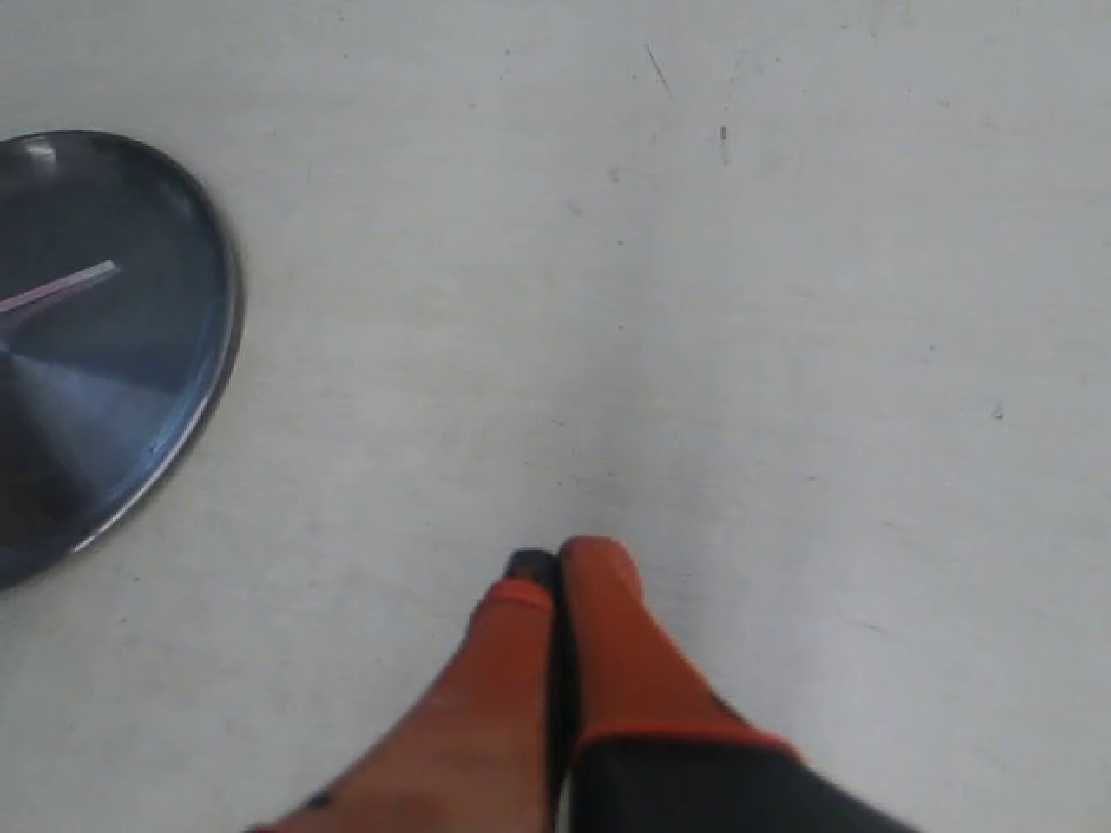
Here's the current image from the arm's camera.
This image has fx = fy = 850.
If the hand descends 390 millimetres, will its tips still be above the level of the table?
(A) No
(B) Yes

A

